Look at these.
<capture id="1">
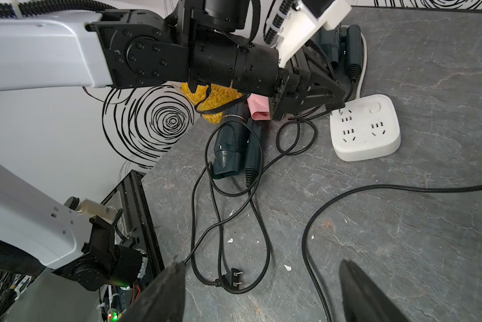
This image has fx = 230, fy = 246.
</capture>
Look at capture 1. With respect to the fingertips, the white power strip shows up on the right side of the frame.
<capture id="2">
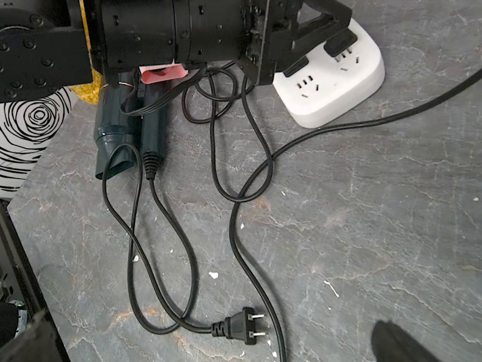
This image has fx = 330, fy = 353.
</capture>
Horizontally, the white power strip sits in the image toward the right.
